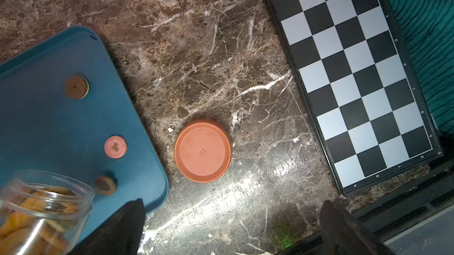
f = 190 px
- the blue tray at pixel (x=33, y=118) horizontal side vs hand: left
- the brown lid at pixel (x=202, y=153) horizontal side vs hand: left
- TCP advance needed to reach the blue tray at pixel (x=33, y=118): 0.173 m
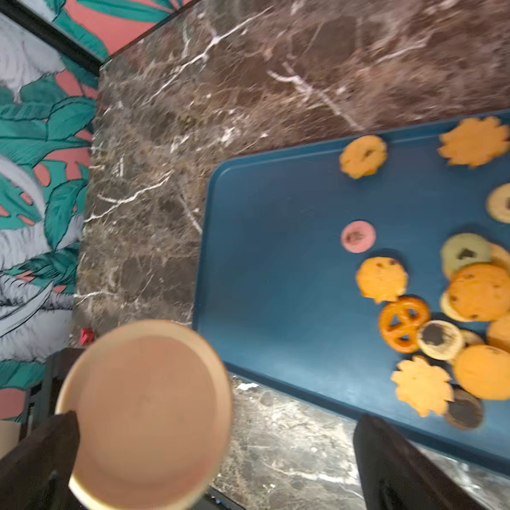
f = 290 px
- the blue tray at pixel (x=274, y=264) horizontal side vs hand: right
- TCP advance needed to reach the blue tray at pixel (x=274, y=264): 0.254 m
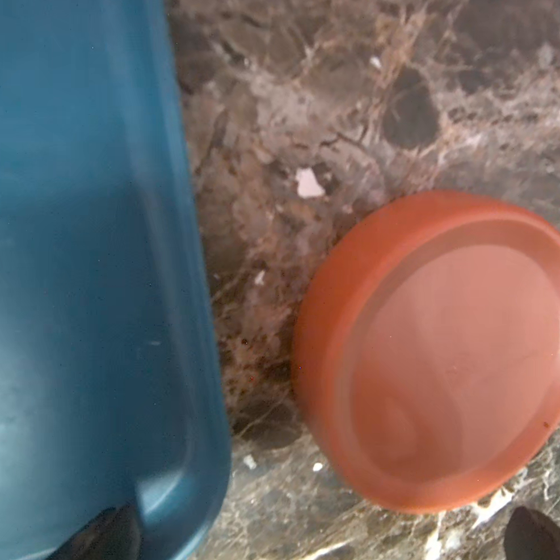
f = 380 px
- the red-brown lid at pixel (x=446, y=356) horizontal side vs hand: right
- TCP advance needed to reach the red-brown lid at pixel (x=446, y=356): 0.017 m
